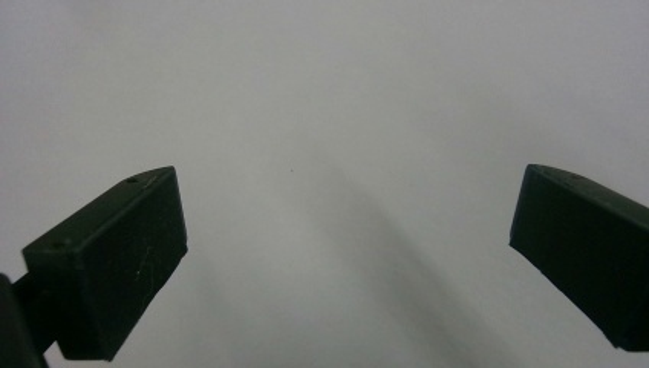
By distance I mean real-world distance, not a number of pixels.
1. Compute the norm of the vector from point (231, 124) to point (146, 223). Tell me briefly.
I'd say 4.8 in.
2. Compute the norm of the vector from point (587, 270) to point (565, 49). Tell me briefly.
I'd say 6.6 in.
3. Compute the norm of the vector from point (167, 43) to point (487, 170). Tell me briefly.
I'd say 8.1 in.
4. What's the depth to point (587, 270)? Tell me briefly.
It's about 2.8 in away.
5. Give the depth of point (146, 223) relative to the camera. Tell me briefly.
Point (146, 223) sits about 2.8 in away.
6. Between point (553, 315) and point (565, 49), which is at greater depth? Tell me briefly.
Point (565, 49) is farther.
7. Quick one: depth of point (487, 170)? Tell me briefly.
It's 6.3 in away.
